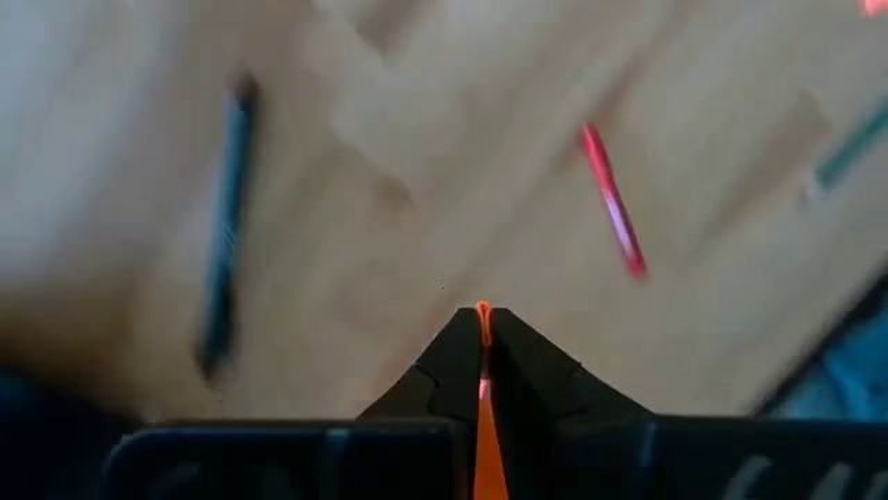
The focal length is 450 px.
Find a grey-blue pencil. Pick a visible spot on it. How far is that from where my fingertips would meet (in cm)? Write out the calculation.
Where the fingertips would meet: at (488, 332), depth ≈ 11.0 cm
Grey-blue pencil: at (217, 339), depth ≈ 21.6 cm
Ahead = object depth - fingertip depth = 21.6 - 11.0 = 10.6 cm
Right of the fingertips ≈ -12.1 cm
Down from the fingertips ≈ 2.2 cm
Distance = √(ahead² + right² + down²) = √(10.6² + (-12.1)² + 2.2²) = 16.2 cm
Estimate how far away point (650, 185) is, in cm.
23.9
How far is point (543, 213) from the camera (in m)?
0.23
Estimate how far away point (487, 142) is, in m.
0.21
